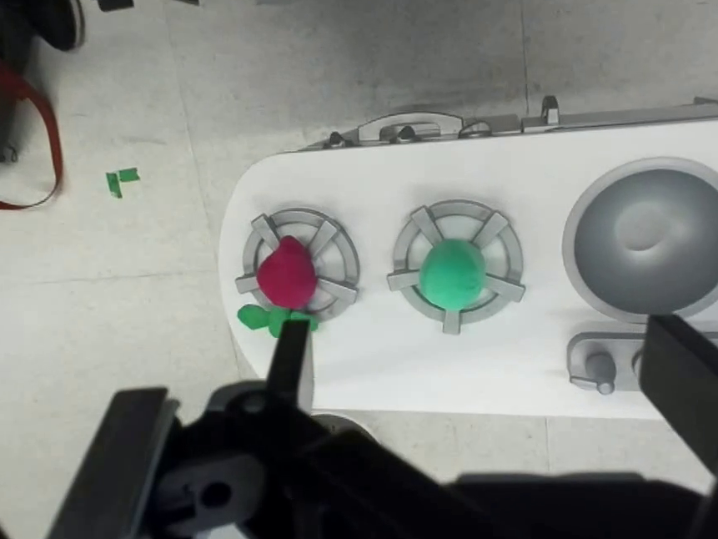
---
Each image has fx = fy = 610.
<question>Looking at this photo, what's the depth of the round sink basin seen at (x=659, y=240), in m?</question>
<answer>0.612 m</answer>
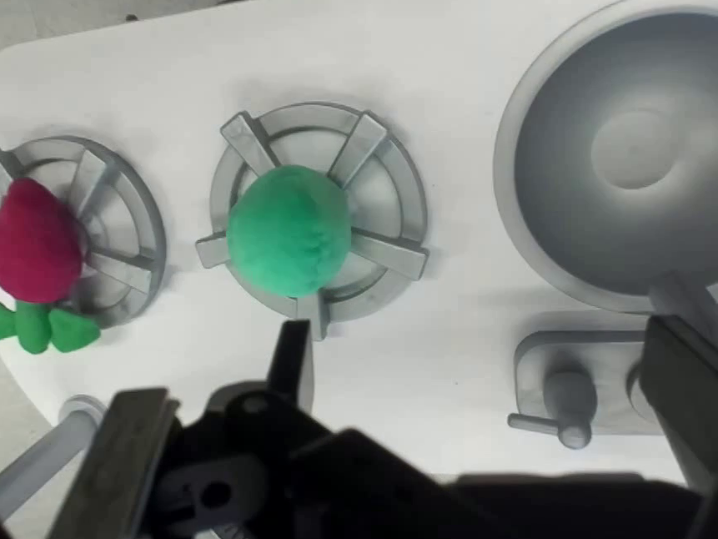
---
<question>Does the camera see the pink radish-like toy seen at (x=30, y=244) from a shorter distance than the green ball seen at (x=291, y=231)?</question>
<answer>nope</answer>
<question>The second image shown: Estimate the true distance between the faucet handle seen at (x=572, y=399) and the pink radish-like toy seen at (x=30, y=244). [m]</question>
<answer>0.328 m</answer>
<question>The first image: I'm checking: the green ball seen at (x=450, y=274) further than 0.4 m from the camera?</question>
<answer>yep</answer>
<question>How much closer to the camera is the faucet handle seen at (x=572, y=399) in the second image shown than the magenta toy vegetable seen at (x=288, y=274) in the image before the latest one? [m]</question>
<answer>0.323 m</answer>
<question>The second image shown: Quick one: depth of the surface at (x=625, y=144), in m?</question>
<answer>0.344 m</answer>
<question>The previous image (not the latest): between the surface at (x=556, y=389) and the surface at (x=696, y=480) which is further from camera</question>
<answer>the surface at (x=696, y=480)</answer>
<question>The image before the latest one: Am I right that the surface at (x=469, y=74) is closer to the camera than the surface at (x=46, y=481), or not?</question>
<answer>yep</answer>
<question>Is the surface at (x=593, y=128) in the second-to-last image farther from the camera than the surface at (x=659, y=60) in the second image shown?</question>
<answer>yep</answer>
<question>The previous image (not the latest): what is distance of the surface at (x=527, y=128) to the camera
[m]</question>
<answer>0.632 m</answer>
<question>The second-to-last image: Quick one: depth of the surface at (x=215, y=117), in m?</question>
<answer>1.167 m</answer>
